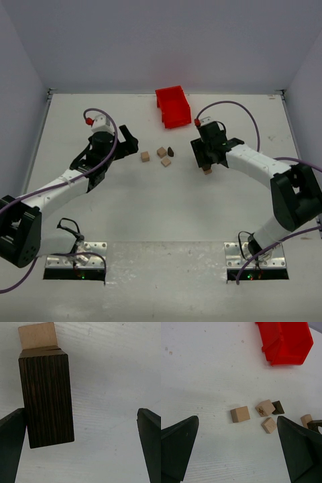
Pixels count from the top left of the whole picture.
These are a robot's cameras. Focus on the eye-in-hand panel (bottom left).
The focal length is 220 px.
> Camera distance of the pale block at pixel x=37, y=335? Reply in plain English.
The pale block at pixel x=37, y=335 sits about 184 mm away.
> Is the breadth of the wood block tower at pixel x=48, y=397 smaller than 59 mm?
yep
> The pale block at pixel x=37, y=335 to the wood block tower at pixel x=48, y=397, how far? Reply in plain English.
That's roughly 69 mm.
